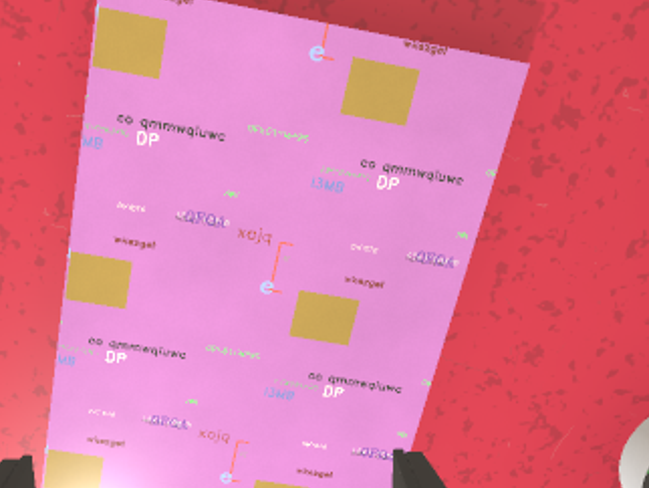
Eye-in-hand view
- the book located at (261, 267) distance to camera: 0.219 m
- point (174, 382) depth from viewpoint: 0.230 m
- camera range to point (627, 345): 0.262 m
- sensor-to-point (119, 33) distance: 0.188 m
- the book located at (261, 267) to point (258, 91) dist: 0.059 m
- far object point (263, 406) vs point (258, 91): point (263, 406)
